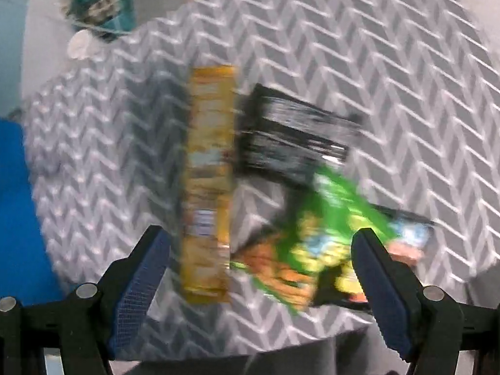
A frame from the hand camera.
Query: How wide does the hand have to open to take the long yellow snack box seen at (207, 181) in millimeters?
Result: 48
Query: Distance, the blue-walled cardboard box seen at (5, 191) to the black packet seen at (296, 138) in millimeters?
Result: 358
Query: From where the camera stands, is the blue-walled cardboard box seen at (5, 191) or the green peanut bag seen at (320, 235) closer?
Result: green peanut bag
